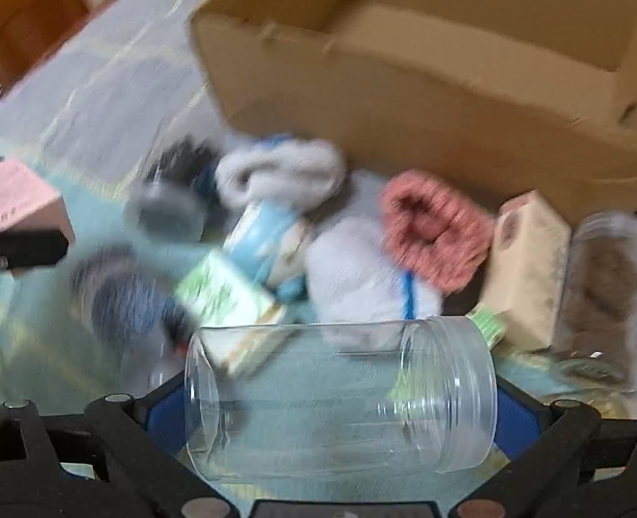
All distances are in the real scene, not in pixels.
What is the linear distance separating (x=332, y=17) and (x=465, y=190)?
0.251m

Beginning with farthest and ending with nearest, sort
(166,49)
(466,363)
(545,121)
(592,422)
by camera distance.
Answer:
(166,49) > (545,121) > (466,363) > (592,422)

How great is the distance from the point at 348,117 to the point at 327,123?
0.068 ft

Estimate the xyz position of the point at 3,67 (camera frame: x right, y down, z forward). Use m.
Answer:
(-0.589, -0.355, 0.668)

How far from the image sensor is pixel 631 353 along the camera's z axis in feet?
0.652

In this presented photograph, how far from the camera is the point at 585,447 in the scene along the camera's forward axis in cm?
7.1

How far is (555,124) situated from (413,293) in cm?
10.8

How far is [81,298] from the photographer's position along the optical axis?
244 millimetres

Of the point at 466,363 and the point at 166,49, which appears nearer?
the point at 466,363

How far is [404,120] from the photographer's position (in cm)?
25.0

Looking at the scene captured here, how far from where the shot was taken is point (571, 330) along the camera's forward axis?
0.699 ft

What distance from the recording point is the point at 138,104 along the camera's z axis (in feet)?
1.270

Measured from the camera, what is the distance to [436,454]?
0.115 meters

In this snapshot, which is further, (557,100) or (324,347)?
(557,100)

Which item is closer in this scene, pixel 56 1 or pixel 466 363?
pixel 466 363

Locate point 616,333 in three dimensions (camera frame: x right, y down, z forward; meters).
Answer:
(0.153, 0.038, 0.203)

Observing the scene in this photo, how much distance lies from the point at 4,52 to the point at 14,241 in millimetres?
786

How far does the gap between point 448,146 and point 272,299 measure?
0.428 ft

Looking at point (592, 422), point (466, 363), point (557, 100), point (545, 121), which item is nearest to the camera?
point (592, 422)

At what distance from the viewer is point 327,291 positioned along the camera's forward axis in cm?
23.0

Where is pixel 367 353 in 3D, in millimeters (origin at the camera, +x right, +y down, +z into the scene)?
(13, 26, 125)

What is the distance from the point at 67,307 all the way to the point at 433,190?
0.253 metres

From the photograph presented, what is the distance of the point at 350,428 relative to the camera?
0.116 metres
